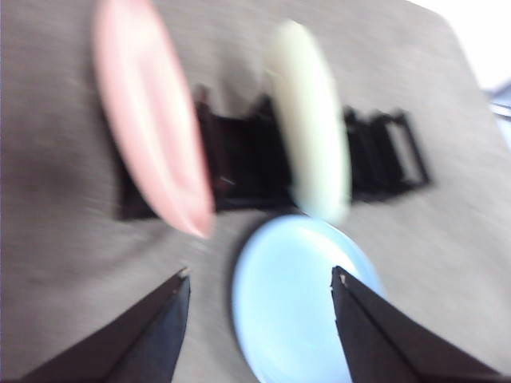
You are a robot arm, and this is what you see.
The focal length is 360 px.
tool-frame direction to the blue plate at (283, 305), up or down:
down
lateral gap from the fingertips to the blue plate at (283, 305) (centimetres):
2 to the right
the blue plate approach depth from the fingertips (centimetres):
23
